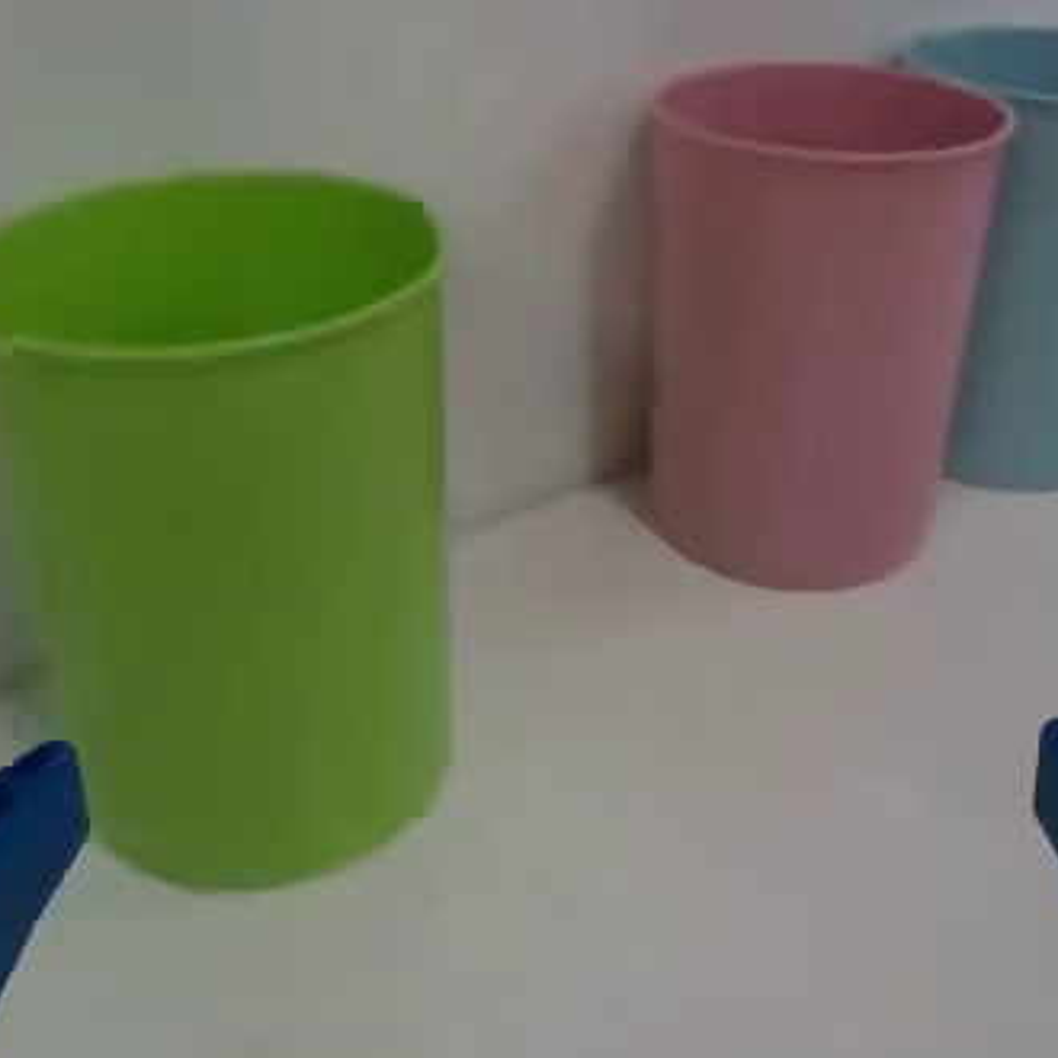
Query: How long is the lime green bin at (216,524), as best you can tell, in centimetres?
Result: 26.2 centimeters
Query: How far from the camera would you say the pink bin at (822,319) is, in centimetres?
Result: 54.9 centimeters
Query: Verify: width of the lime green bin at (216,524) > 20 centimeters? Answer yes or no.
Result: No
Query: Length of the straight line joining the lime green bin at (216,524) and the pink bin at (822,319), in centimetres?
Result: 28.5 centimeters
